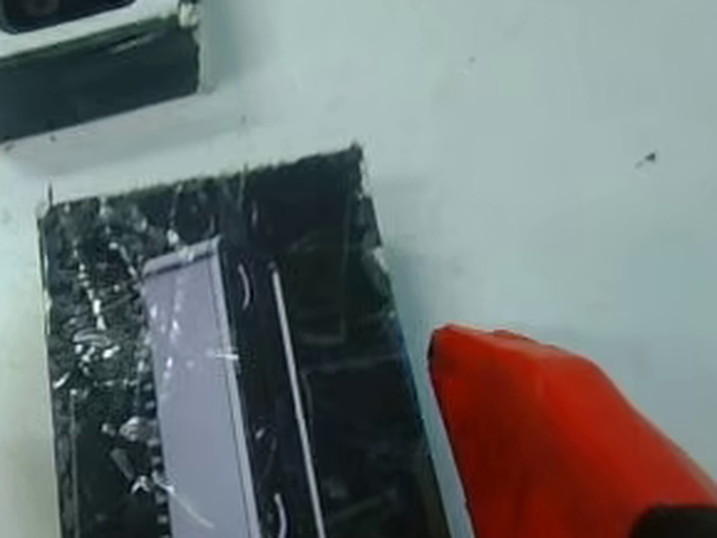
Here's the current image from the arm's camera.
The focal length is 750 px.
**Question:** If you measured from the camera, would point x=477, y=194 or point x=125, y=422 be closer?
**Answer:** point x=125, y=422

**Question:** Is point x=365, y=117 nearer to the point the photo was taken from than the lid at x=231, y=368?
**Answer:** no

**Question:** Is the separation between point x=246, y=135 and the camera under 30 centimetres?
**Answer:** yes

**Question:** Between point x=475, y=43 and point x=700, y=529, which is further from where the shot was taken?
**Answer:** point x=475, y=43

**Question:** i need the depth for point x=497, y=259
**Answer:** 14.6 centimetres

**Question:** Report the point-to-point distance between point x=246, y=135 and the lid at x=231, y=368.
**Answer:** 6.0 centimetres

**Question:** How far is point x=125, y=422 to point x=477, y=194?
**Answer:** 7.9 centimetres

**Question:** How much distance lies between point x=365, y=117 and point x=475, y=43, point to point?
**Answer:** 2.6 centimetres

